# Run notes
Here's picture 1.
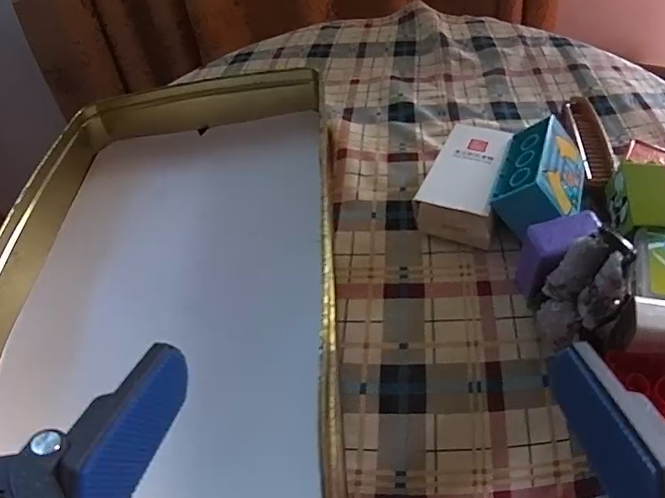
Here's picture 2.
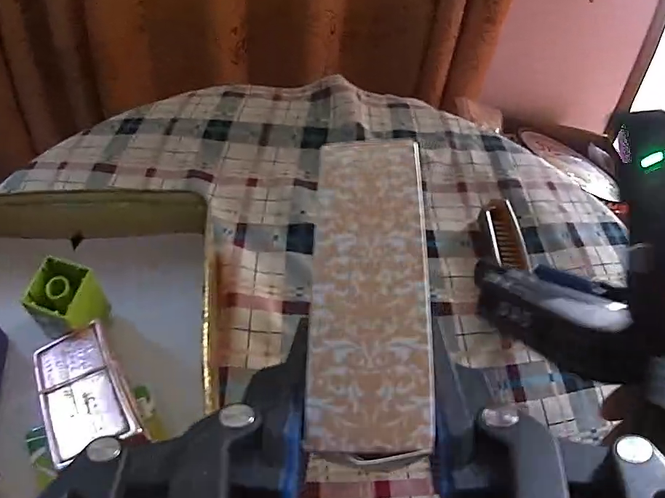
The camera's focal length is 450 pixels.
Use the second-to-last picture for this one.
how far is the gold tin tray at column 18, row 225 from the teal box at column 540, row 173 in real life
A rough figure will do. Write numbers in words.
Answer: thirty centimetres
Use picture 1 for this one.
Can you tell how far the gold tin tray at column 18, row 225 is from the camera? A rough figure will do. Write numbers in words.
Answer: twenty-one centimetres
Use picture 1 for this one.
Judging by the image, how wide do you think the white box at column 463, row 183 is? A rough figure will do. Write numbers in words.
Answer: four centimetres
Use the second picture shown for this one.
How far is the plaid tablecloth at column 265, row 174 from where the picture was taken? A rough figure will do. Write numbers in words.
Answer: thirty-two centimetres
